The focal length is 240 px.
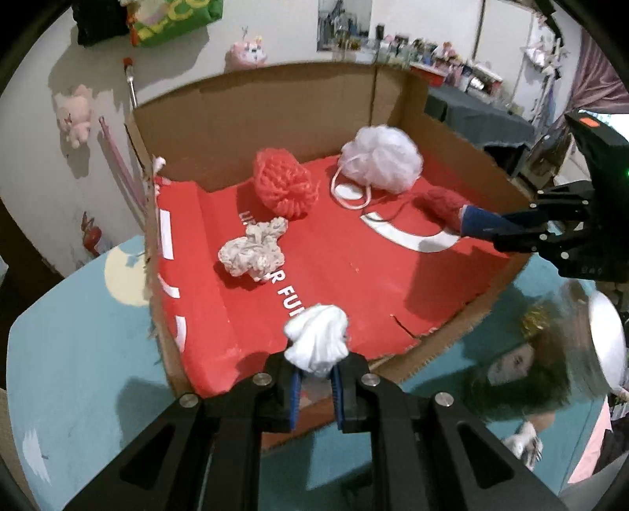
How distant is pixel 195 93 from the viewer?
0.159 meters

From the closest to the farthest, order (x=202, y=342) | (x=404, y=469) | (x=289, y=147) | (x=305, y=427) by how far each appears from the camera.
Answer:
(x=404, y=469) → (x=305, y=427) → (x=202, y=342) → (x=289, y=147)

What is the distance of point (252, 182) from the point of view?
0.269 m

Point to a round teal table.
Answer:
(79,346)

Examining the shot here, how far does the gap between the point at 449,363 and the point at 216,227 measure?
246mm

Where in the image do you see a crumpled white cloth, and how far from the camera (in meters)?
(317, 342), 0.091 meters

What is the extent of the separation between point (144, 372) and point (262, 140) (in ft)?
0.856

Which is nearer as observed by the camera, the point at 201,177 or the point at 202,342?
the point at 202,342

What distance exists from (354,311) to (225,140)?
215 mm

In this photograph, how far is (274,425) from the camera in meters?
0.065

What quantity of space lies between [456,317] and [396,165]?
166 mm

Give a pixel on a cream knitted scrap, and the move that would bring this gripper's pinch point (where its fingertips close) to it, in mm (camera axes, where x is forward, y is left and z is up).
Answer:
(252, 252), offset (36, 44, 49)

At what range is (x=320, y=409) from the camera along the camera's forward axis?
12.1 centimetres

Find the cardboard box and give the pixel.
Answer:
[275,102]

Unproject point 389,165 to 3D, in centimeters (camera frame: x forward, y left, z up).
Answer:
(23.2, -8.0, 11.5)

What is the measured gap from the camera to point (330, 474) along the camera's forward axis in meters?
0.119

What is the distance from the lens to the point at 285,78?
18.9cm

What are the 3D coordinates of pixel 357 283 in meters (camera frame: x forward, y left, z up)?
(0.197, -0.035, -0.009)

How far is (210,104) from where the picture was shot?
177 millimetres

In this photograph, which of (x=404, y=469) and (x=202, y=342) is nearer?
(x=404, y=469)

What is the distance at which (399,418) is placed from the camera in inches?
2.29

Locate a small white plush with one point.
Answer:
(523, 444)

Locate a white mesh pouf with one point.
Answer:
(381, 159)
